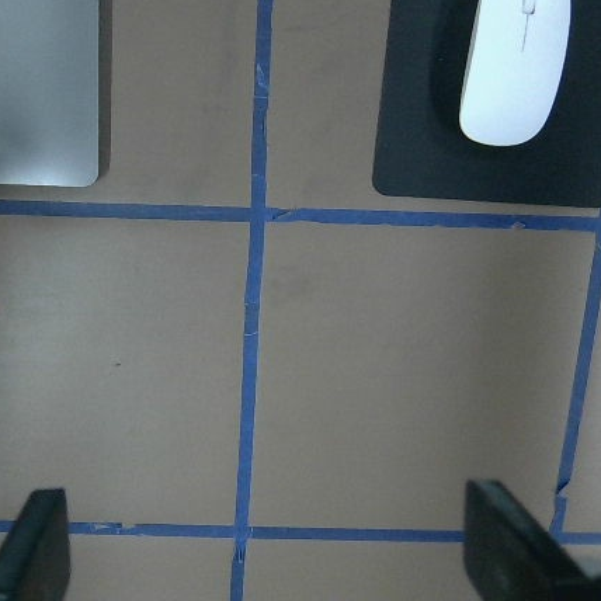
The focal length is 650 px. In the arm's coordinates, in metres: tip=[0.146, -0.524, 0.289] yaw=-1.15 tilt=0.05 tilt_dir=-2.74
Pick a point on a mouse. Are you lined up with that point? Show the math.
Mouse: at (521, 25)
Spot straight below the gripper: (232, 289)
Error right in the image: about 0.177 m
Error up in the image: about 0.165 m
Image right, in the arm's axes = (cos(yaw), sin(yaw)) = (cos(-1.15), sin(-1.15)) = (0.408, -0.913)
Image up, in the arm's axes = (-sin(yaw), cos(yaw)) = (0.913, 0.408)
Move = error right * image right + error up * image up = 0.177 * (0.408, -0.913) + 0.165 * (0.913, 0.408) = (0.223, -0.094) m
Target = tip + move = (0.146, -0.524) + (0.223, -0.094) = (0.369, -0.618) m
Length of the move = sqrt(0.223^2 + (-0.094)^2) = 0.242 m
Lined up (within 0.02 m)? 0.242 >= 0.02, so no
